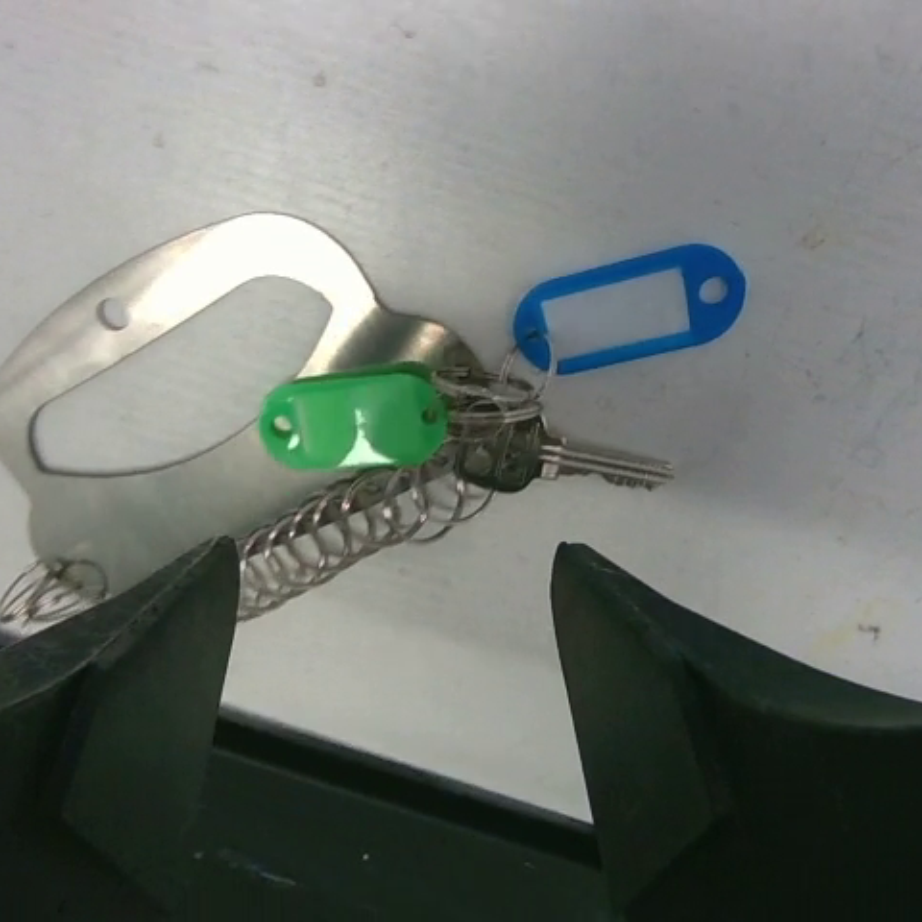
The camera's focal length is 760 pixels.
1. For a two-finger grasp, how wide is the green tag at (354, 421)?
About 2.4 centimeters across.
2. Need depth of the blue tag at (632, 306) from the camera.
Estimated at 16.3 centimeters.
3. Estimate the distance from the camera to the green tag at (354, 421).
17.8 centimeters from the camera.
